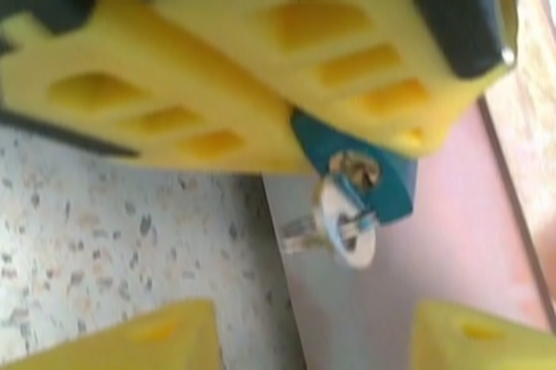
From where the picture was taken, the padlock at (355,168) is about 0.09 m away.
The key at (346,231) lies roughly 0.02 m from the fingertips.
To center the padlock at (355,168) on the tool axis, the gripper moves 0.01 m to the right and 0.02 m up.
